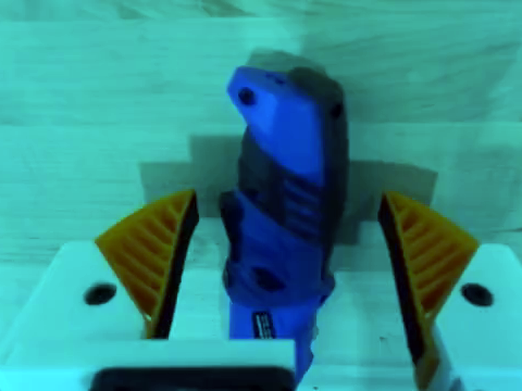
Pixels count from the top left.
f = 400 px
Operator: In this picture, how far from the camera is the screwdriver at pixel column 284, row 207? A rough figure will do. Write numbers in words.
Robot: seventeen centimetres
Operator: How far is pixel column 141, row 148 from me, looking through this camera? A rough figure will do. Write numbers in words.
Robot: twenty centimetres
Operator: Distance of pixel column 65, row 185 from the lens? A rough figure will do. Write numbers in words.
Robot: twenty-two centimetres
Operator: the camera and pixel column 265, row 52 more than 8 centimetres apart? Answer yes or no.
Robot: yes
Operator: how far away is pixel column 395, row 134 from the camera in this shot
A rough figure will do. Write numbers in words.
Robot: nineteen centimetres
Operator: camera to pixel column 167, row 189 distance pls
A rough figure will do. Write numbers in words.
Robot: twenty-one centimetres
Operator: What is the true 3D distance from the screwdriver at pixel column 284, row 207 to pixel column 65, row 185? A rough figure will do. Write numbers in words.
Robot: twelve centimetres
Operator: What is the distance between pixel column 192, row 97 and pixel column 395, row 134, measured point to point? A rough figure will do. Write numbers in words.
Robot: ten centimetres
